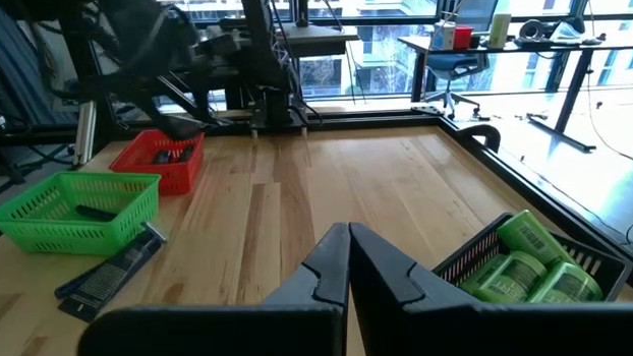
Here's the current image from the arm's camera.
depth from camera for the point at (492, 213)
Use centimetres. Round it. 45cm.
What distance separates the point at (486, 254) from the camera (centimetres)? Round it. 33cm.
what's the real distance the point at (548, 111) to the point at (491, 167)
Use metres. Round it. 3.59m.
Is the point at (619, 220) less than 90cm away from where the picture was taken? No.
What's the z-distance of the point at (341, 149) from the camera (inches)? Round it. 26in.
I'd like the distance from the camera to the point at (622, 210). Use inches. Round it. 75in.
